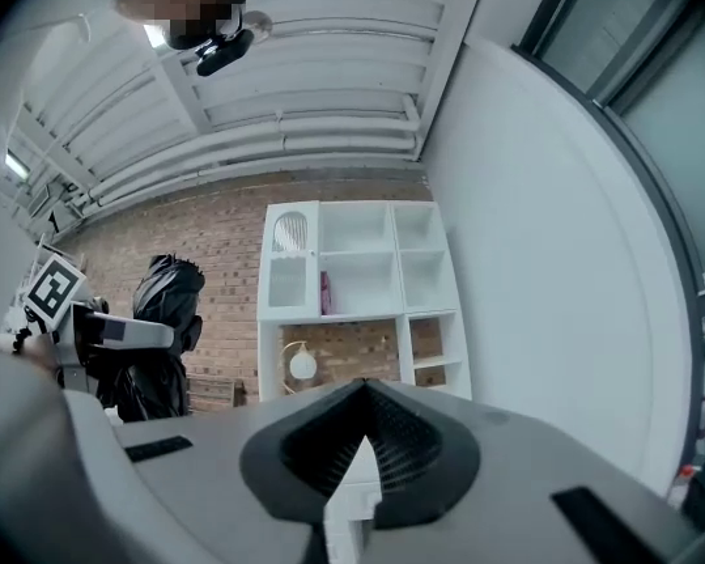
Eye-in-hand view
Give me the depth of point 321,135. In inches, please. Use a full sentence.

Seen from the camera, point 321,135 lies at a depth of 51.7 in.

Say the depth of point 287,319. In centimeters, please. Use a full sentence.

The depth of point 287,319 is 92.5 cm.

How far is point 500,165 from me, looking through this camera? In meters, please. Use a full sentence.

The camera is separated from point 500,165 by 0.713 m.

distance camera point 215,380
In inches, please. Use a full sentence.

From where the picture was taken, point 215,380 is about 43.6 in away.

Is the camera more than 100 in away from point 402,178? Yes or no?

no

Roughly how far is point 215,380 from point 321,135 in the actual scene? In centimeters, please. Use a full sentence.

Measured point to point, point 215,380 and point 321,135 are 190.0 cm apart.

